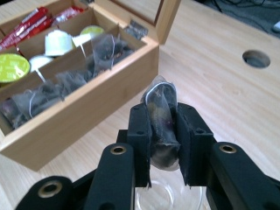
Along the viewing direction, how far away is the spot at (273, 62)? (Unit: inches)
about 13.4 inches

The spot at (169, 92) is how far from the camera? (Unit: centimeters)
about 11.7 centimeters

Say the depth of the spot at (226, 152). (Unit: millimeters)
about 67 millimeters

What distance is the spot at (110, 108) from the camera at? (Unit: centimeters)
about 28.4 centimeters

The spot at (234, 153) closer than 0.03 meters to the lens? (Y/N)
N

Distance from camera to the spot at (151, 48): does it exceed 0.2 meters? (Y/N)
Y

